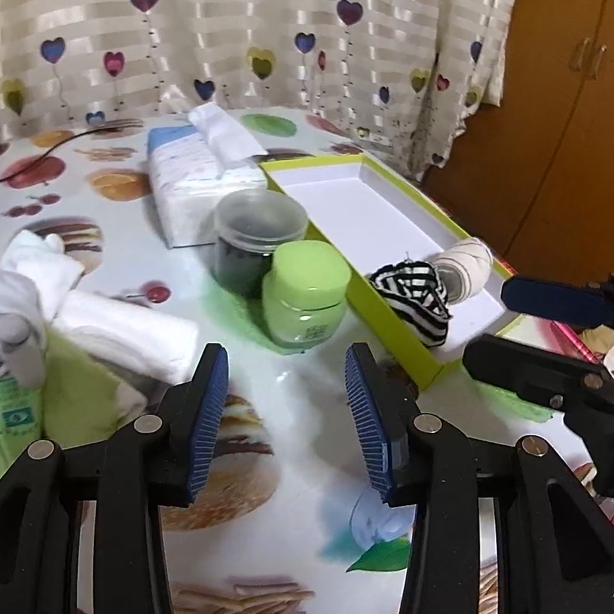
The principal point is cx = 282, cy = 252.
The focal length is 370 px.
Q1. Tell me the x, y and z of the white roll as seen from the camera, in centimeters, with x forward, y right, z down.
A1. (21.6, -10.1, 4.6)

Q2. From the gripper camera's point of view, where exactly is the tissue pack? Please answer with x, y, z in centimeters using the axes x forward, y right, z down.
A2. (28.7, -6.9, -6.7)

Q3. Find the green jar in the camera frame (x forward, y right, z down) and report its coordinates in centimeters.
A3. (21.9, 1.4, 2.0)

